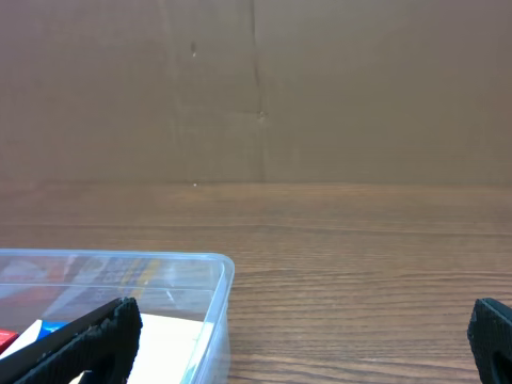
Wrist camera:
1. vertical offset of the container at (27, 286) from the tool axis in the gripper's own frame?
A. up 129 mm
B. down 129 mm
B
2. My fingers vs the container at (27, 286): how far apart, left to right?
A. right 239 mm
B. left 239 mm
B
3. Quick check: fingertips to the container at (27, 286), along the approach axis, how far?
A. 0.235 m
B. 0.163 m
B
